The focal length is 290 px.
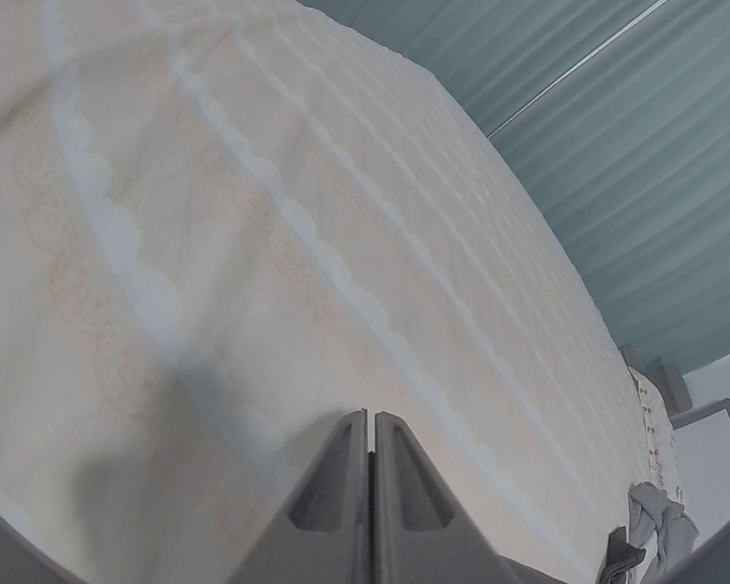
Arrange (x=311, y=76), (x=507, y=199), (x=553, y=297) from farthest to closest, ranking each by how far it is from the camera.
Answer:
(x=507, y=199) → (x=553, y=297) → (x=311, y=76)

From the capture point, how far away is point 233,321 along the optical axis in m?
0.100

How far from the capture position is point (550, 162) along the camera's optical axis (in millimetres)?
1003

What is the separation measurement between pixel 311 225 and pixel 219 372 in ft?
0.285

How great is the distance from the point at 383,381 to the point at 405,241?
0.340ft

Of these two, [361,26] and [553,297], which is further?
[361,26]

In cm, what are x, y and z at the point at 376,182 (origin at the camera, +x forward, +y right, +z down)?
(21.1, 0.8, -8.4)

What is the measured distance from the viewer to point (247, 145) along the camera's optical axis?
14.0 centimetres

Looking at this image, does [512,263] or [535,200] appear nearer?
[512,263]

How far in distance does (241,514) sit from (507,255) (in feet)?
1.226

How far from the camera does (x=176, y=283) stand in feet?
0.300

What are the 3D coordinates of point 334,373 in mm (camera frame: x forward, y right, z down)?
(119, -13, 34)

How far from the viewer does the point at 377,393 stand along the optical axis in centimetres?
12.8

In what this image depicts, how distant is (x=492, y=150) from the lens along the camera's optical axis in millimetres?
764

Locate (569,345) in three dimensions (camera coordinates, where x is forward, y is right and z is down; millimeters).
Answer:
(388, 317, 87)

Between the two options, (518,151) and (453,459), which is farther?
(518,151)

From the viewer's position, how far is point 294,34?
25.6cm

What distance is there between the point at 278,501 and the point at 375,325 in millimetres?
89

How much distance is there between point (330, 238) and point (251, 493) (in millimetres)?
120

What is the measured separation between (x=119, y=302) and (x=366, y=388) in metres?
0.102

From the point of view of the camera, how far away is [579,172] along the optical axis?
959 mm

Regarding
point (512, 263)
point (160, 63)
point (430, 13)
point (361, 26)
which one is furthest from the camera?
point (361, 26)

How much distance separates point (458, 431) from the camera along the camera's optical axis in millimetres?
152
